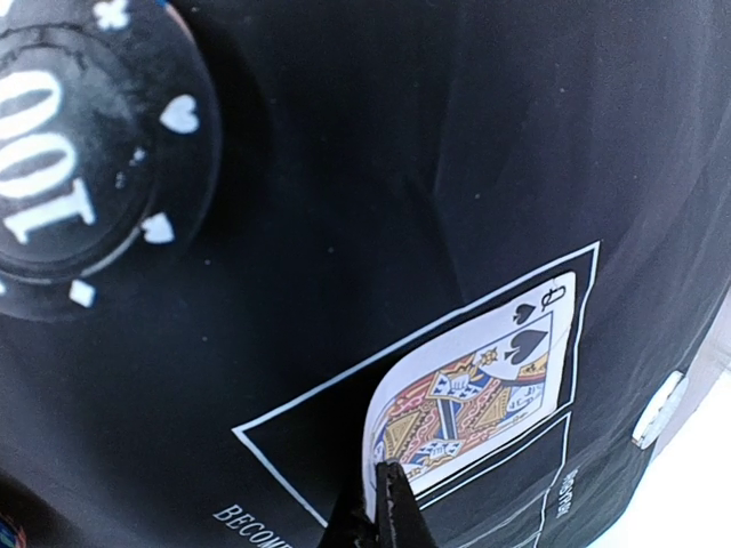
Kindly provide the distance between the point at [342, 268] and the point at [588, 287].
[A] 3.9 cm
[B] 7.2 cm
[B]
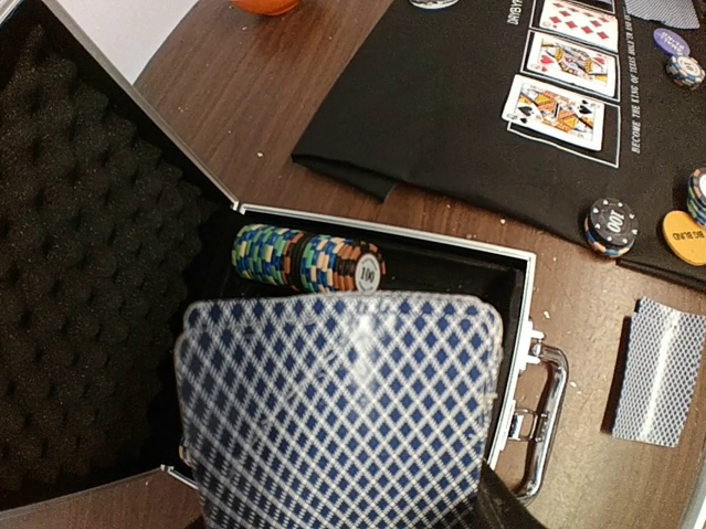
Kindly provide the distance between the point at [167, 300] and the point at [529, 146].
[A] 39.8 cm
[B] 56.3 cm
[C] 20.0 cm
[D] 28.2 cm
[D]
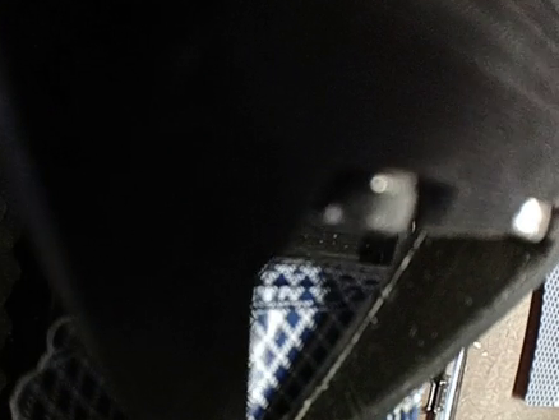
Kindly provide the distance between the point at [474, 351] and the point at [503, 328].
2.1 cm
